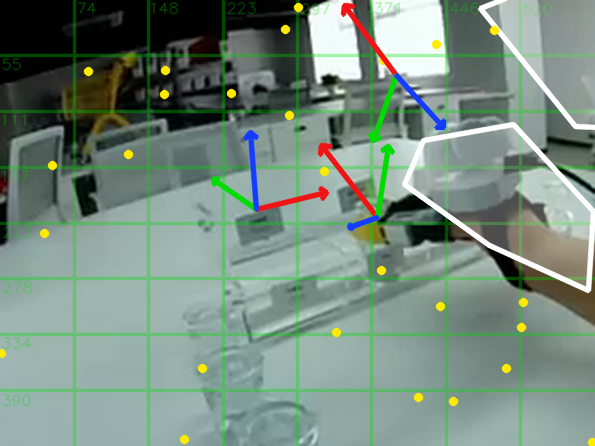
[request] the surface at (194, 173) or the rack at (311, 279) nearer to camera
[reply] The rack at (311, 279).
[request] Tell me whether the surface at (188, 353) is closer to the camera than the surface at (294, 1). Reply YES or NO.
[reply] YES.
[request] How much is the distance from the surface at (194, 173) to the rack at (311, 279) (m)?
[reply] 0.93 metres.
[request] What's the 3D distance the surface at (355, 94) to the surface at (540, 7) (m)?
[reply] 3.49 metres.
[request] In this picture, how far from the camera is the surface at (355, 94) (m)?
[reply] 2.91 metres.
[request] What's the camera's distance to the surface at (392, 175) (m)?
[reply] 1.02 metres.
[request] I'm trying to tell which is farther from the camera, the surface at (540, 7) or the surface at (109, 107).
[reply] The surface at (540, 7).
